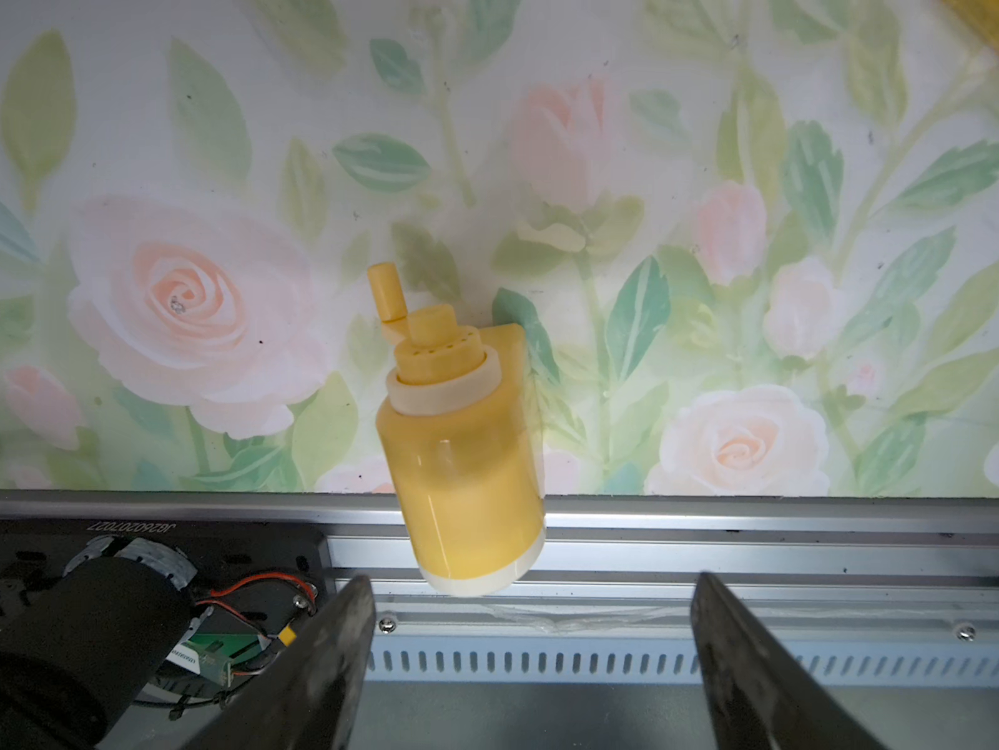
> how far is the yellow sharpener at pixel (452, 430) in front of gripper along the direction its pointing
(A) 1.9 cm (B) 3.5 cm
(B)
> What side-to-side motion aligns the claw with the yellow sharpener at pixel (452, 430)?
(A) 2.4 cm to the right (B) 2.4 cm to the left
(B)
